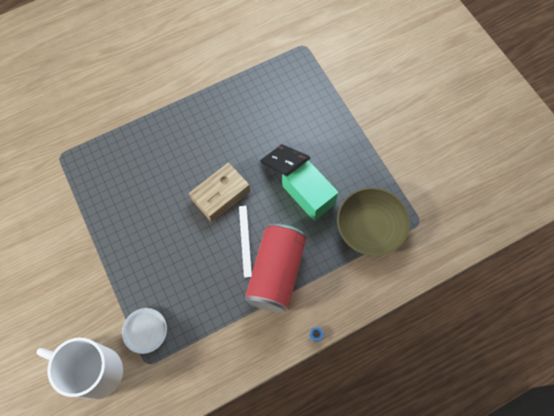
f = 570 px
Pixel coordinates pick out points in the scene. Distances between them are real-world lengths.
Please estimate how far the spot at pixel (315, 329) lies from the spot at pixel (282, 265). About 11.1cm
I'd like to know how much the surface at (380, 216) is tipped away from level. About 1°
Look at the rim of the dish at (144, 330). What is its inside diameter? About 6.4cm
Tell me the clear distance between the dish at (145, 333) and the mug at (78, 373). About 1.9cm
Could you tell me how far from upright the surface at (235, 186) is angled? About 90°
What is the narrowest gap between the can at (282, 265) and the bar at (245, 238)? About 1.4cm
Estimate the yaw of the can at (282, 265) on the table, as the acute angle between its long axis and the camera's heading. About 19°
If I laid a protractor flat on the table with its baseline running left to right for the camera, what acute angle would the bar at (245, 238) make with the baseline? About 85°
